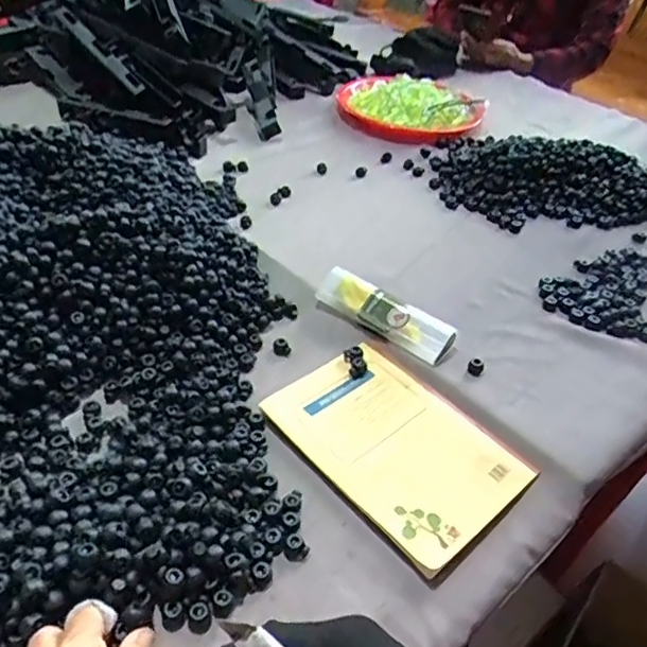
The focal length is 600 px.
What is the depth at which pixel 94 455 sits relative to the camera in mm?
490

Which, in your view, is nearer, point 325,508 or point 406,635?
point 406,635

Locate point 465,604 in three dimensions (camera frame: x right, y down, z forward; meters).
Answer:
(0.102, 0.202, 0.429)

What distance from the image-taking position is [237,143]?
0.943 metres

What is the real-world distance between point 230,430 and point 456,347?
247 millimetres

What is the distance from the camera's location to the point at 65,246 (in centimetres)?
58.9

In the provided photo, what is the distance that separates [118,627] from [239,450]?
0.156 metres

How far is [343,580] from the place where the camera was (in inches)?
17.18

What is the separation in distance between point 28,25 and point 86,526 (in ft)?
3.860

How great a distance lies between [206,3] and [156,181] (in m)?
0.554

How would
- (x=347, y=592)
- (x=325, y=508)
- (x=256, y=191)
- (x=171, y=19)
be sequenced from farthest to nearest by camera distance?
(x=171, y=19)
(x=256, y=191)
(x=325, y=508)
(x=347, y=592)

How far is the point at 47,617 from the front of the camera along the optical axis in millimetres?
381

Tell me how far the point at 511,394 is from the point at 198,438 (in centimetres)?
29.1

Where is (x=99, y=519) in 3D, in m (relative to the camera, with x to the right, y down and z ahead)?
(-0.160, 0.139, 0.424)

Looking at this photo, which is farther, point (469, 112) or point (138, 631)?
point (469, 112)

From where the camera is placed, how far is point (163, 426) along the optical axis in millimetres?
515

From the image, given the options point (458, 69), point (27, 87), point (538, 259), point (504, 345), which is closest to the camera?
point (504, 345)

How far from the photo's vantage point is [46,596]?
0.384 metres

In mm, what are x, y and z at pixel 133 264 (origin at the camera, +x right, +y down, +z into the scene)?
(-192, -59, 603)

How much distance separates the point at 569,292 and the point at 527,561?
343 mm

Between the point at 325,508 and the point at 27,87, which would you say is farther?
the point at 27,87

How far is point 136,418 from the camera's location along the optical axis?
52.7 cm

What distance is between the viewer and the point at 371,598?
426 mm
